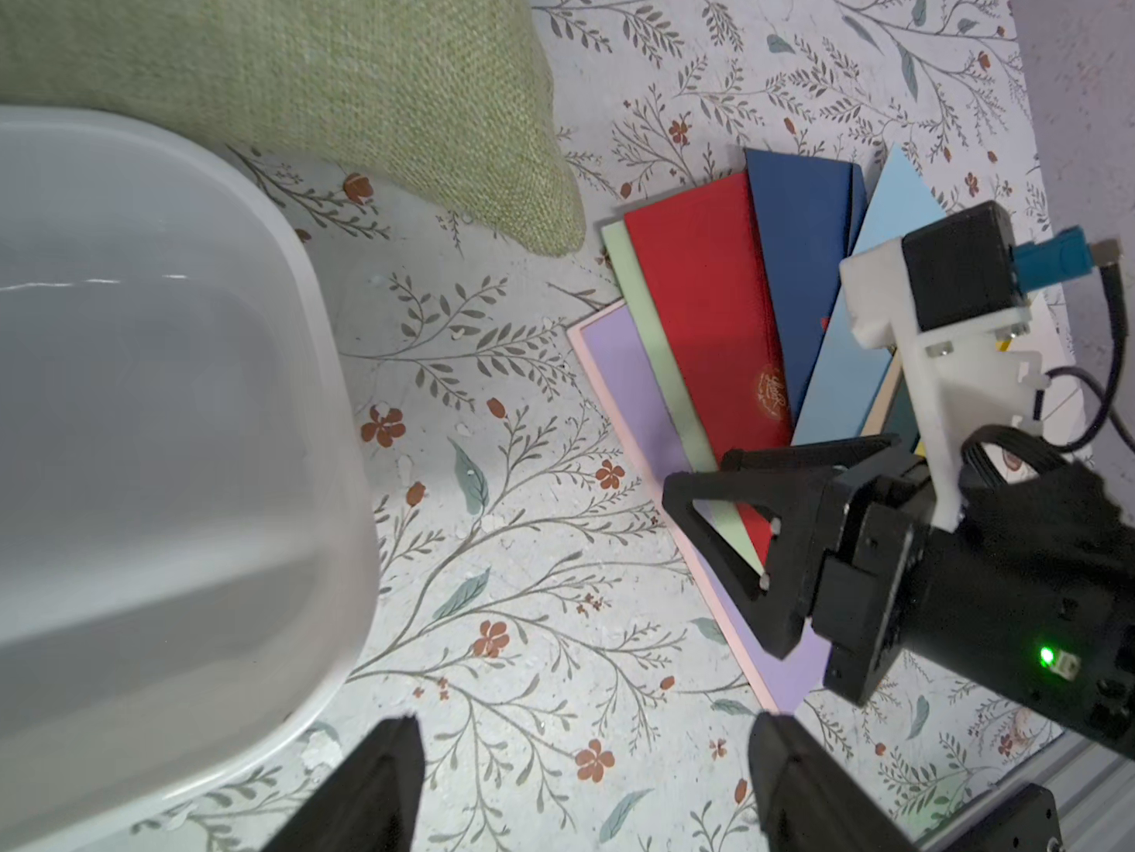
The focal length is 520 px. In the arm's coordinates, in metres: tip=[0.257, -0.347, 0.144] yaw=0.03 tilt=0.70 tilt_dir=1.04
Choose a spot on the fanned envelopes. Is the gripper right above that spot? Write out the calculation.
Fanned envelopes: at (706, 311)
Going straight down, the gripper lands at: (469, 613)
Offset right in the picture ≈ 0.118 m
Offset up in the picture ≈ 0.138 m
Picture right, in the arm's axes = (cos(yaw), sin(yaw)) = (cos(0.03), sin(0.03)) = (1.000, 0.030)
Picture up, in the arm's axes = (-sin(yaw), cos(yaw)) = (-0.030, 1.000)
Move = offset right * picture right + offset up * picture up = 0.118 * (1.000, 0.030) + 0.138 * (-0.030, 1.000) = (0.114, 0.142) m
Target = tip + move = (0.257, -0.347) + (0.114, 0.142) = (0.371, -0.205) m
Distance to move = sqrt(0.114^2 + 0.142^2) = 0.182 m
Lined up (within 0.02 m)? 0.182 >= 0.02, so no
